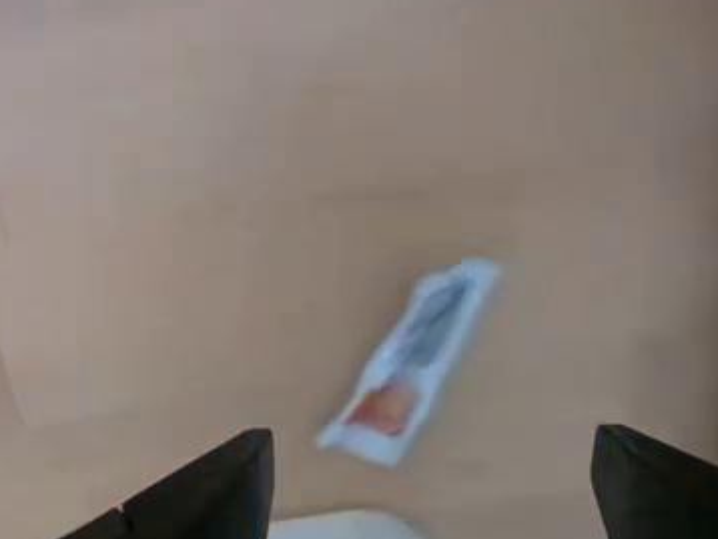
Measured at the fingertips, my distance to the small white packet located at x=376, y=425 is 7.5 cm.
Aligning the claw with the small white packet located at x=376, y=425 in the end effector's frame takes 0.8 cm to the left and 3.2 cm down.
